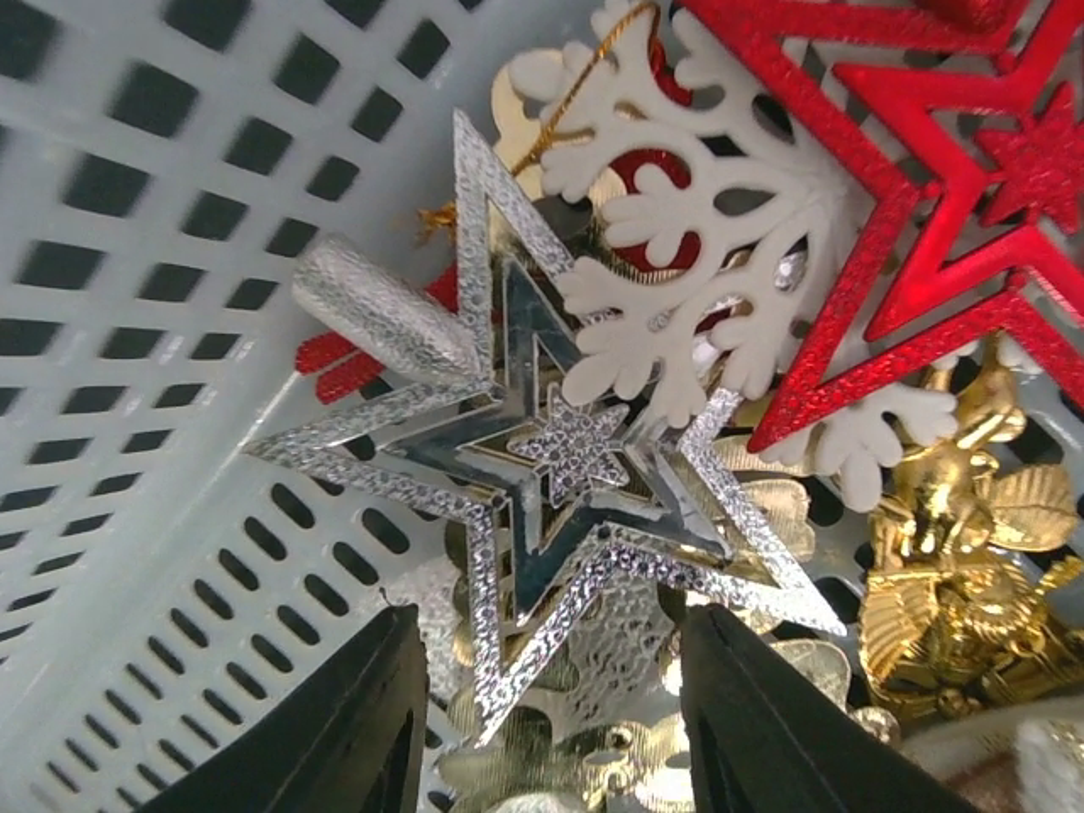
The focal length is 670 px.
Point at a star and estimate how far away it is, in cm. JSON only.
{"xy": [573, 444], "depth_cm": 9.7}
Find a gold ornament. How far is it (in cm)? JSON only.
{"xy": [961, 639], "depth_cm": 9.9}
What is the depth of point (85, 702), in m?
0.143
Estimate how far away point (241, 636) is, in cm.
13.2
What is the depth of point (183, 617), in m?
0.133
